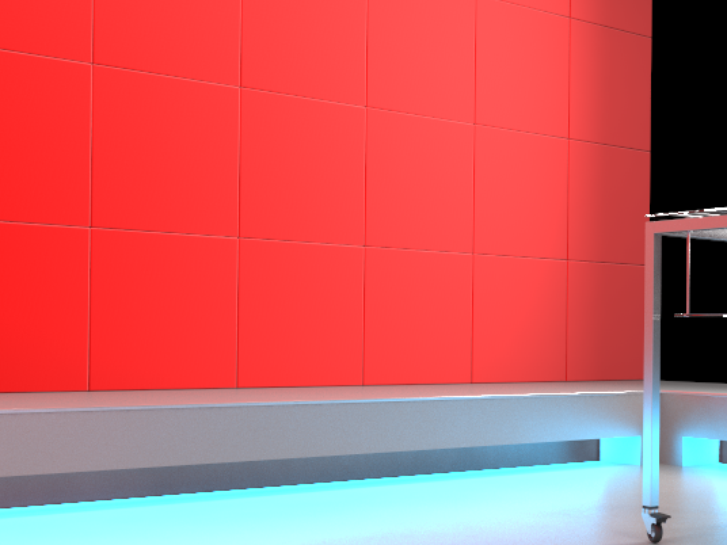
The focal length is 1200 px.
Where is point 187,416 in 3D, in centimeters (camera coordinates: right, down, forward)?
(-44, 36, 306)

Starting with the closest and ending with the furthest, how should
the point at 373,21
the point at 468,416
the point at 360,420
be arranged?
the point at 360,420
the point at 468,416
the point at 373,21

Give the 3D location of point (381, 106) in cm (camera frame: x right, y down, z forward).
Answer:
(7, -60, 441)

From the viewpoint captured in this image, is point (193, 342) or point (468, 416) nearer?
point (468, 416)

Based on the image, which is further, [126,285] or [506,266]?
[506,266]

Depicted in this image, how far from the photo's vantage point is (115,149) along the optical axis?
3844 millimetres

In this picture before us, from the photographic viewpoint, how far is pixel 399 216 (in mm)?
4431

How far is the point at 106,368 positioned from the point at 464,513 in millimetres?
1403

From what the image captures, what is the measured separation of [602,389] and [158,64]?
6.00 ft

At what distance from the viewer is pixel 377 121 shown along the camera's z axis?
4.40 metres

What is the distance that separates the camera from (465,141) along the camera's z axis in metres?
4.62

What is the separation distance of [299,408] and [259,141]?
3.95 ft

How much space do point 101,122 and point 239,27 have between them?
0.59m

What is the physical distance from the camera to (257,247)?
13.5 feet

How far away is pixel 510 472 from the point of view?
3.77 m

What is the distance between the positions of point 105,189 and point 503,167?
1.62m

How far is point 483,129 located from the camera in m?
4.67

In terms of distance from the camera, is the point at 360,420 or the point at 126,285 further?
the point at 126,285

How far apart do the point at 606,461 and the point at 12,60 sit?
229 cm

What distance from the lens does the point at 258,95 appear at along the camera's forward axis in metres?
4.13

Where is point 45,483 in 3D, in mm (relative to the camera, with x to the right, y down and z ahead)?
(-784, 525, 3063)

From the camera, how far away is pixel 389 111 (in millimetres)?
4426

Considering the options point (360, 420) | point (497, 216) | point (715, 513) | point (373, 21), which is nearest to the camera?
point (715, 513)
